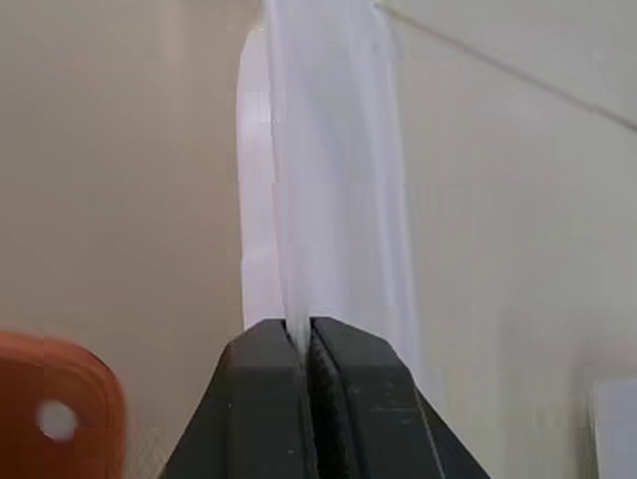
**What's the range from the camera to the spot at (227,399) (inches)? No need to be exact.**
3

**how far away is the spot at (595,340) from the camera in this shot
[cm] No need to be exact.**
23

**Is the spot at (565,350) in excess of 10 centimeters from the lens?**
Yes

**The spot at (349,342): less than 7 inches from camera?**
Yes

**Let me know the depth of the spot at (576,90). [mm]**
275

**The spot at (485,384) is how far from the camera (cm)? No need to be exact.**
20

